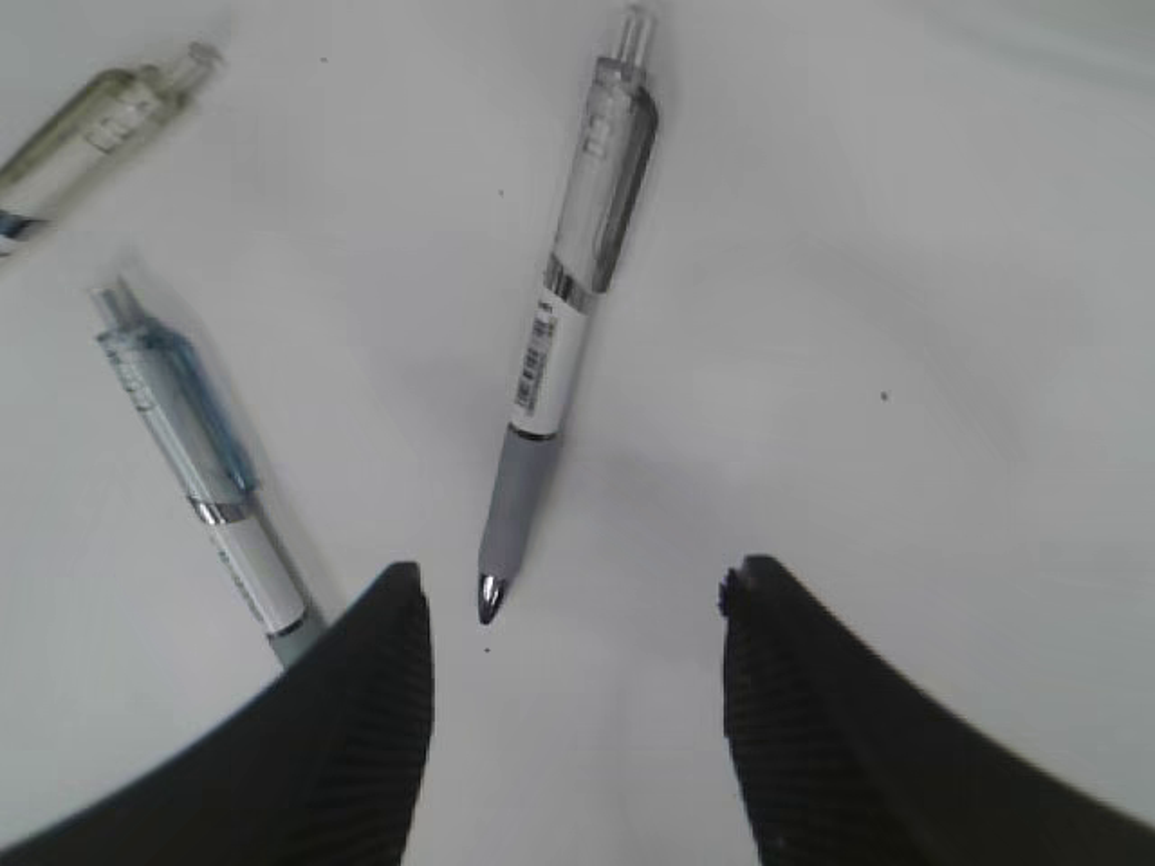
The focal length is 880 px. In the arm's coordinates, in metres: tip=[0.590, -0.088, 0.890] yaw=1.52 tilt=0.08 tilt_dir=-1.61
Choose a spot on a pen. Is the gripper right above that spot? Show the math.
Pen: pixel (154, 359)
Going straight down, the gripper lands at: (596, 339)
Error right in the image ≈ -0.102 m
Error up in the image ≈ -0.004 m
Image right, in the arm's axes = (cos(yaw), sin(yaw)) = (cos(1.52), sin(1.52)) = (0.051, 0.999)
Image up, in the arm's axes = (-sin(yaw), cos(yaw)) = (-0.999, 0.051)
Move = error right × image right + error up × image up = -0.102 × (0.051, 0.999) + (-0.004) × (-0.999, 0.051) = (-0.001, -0.102) m
Goal = tip + move = (0.590, -0.088) + (-0.001, -0.102) = (0.589, -0.190) m
Distance to move = √((-0.001)² + (-0.102)²) = 0.102 m
Lined up (within 0.02 m)? 0.102 ≥ 0.02, so no
